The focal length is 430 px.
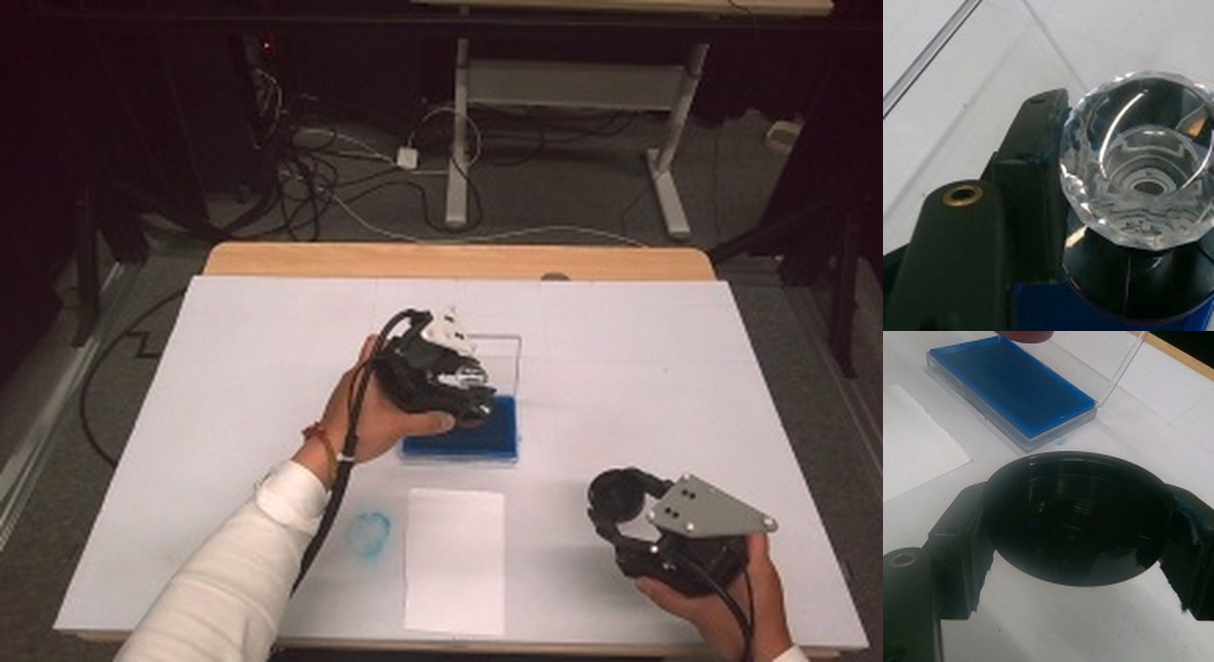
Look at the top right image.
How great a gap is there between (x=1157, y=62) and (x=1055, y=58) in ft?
0.189

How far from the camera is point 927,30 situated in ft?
0.896

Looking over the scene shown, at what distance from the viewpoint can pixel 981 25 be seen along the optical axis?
0.879ft

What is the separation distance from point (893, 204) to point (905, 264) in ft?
0.566

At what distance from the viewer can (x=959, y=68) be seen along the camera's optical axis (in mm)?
257

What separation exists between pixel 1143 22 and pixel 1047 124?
0.180 metres

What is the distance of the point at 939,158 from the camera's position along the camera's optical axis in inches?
9.27

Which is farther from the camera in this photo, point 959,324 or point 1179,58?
point 1179,58

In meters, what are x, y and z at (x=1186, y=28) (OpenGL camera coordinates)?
(0.080, 0.079, -0.239)

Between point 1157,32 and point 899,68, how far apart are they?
0.150 m

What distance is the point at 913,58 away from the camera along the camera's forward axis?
0.875 feet

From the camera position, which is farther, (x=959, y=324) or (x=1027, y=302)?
(x=1027, y=302)

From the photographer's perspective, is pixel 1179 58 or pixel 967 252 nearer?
pixel 967 252

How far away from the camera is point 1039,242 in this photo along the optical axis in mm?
85

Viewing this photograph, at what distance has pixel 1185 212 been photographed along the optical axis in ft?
0.277

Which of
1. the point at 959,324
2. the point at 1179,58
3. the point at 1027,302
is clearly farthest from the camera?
the point at 1179,58

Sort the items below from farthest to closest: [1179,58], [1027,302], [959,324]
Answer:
[1179,58]
[1027,302]
[959,324]

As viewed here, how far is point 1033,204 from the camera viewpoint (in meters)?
0.083

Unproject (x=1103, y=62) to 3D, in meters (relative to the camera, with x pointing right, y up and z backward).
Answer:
(0.031, 0.058, -0.241)

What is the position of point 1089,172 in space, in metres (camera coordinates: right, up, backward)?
(0.009, -0.001, -0.090)

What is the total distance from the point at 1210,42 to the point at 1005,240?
0.206 m

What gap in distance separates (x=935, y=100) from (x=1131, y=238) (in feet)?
0.624

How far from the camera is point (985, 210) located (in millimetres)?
75
